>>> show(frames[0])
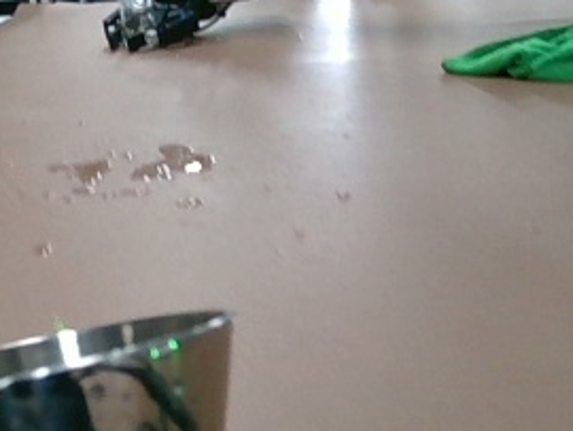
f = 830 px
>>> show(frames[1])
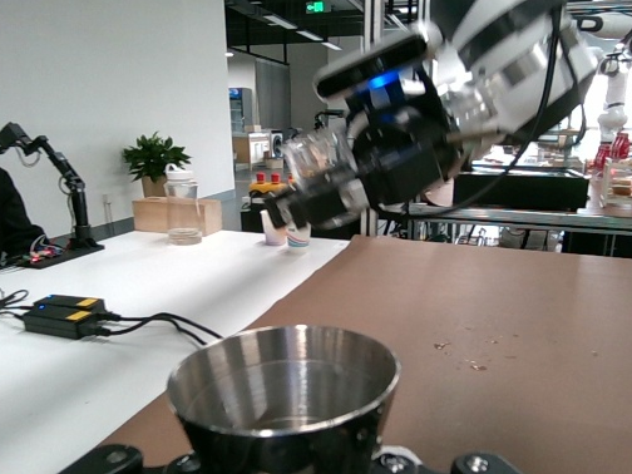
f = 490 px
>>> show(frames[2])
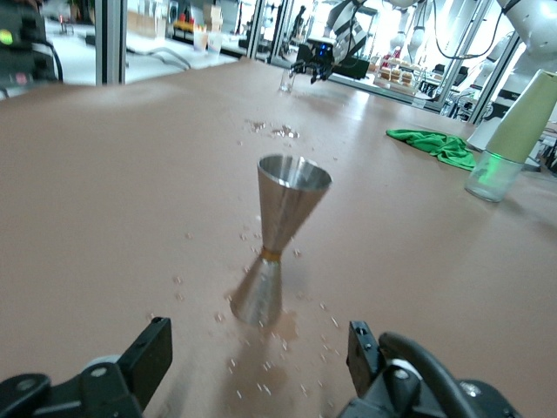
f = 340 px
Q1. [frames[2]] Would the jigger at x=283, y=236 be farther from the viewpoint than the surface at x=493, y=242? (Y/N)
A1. N

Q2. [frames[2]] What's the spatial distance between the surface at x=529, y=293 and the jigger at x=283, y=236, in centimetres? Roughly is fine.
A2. 34

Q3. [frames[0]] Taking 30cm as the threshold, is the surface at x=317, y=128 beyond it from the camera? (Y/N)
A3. Y

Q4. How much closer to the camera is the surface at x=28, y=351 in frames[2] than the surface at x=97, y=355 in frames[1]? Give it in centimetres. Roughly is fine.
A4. 51

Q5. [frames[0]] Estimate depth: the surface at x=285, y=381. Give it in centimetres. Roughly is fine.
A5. 32

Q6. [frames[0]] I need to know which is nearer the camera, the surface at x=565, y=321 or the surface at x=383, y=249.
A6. surface at x=565, y=321

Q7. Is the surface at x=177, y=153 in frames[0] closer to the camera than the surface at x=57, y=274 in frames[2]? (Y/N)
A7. N

